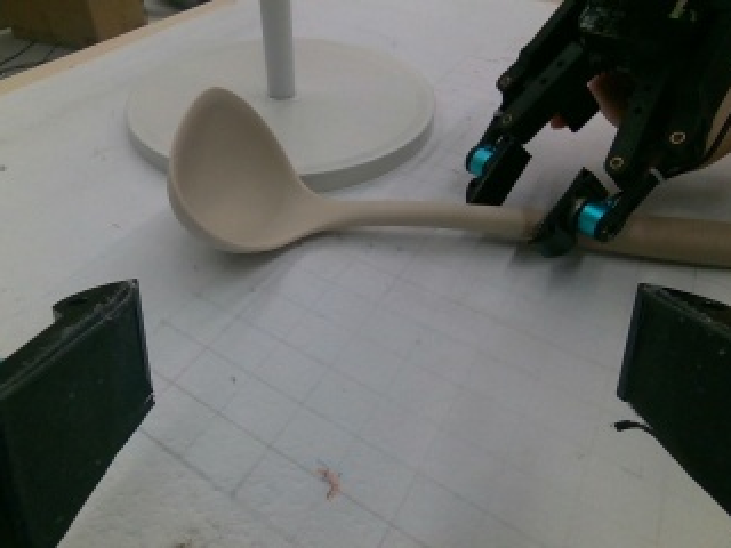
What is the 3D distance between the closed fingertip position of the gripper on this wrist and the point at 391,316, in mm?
102

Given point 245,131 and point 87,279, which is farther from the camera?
point 245,131

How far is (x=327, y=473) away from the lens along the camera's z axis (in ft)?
0.525

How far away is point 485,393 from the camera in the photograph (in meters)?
0.188

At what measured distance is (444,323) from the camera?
21.3 centimetres

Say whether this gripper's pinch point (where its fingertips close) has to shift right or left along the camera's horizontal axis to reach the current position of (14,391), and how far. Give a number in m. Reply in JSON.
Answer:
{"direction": "left", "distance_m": 0.043}

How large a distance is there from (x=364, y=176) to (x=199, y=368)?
0.151 metres

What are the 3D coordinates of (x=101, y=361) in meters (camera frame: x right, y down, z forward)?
(-0.039, 0.013, 0.071)

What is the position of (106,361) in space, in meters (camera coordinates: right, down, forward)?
(-0.040, 0.013, 0.073)

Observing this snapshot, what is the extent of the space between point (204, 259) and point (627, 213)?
190 mm

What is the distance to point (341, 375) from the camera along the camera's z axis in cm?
18.9

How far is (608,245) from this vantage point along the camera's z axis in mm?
249

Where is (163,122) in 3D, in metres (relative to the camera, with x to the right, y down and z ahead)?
(-0.130, -0.098, 0.308)

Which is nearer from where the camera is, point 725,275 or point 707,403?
point 707,403

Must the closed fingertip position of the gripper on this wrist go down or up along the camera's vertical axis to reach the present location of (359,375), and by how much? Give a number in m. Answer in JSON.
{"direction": "down", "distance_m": 0.033}

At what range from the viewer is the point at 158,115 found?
31.4cm

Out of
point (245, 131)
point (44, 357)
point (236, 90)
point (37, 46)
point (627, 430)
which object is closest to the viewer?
point (44, 357)

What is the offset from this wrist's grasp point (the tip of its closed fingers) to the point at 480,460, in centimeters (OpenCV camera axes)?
(3.6, 5.6, 5.5)

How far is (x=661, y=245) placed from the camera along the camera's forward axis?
246 millimetres

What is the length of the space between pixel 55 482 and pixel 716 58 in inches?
9.95

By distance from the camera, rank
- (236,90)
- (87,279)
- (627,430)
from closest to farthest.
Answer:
(627,430) < (87,279) < (236,90)

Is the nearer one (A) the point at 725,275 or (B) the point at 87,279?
(B) the point at 87,279

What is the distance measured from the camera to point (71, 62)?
1.383 ft

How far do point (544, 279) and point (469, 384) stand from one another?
7.5 centimetres

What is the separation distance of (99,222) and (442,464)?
20.4 centimetres

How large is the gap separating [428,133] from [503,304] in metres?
0.150

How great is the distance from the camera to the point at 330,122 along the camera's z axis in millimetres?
321
